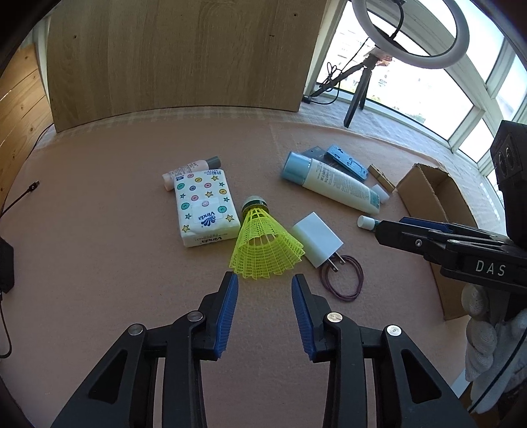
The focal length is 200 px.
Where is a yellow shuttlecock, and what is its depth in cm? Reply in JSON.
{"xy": [266, 249], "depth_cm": 18.2}
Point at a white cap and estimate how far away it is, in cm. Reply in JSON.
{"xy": [383, 197], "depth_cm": 26.9}
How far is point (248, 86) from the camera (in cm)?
30.8
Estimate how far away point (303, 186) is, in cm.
24.4
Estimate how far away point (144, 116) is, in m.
0.281
